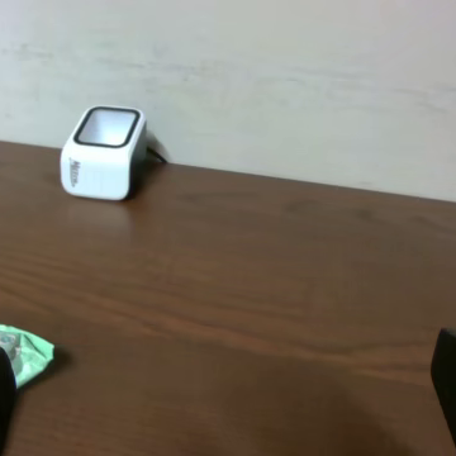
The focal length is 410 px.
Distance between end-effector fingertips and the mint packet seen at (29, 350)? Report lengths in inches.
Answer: 8.8 in
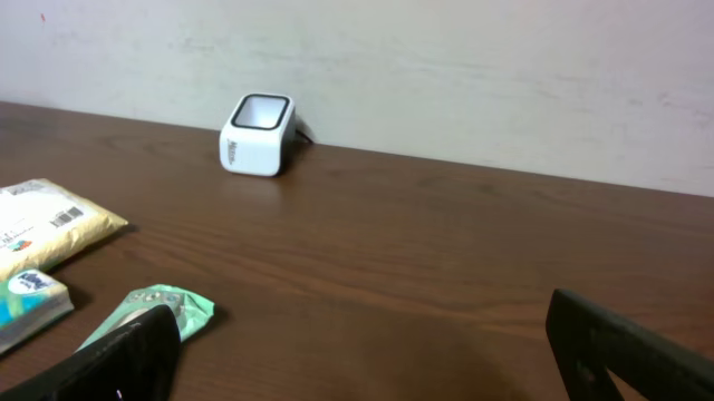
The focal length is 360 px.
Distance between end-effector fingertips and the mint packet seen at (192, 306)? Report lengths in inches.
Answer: 8.9 in
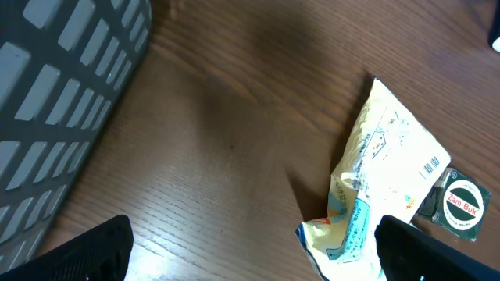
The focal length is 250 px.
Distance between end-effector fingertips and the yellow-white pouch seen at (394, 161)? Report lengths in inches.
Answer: 8.2 in
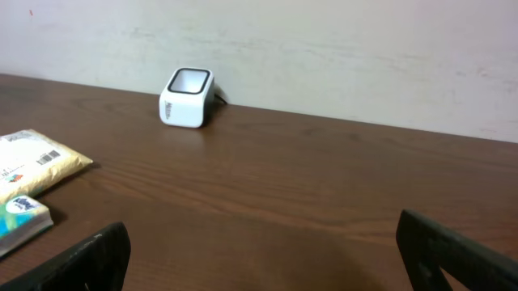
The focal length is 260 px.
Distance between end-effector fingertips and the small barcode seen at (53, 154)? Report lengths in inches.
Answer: 14.7 in
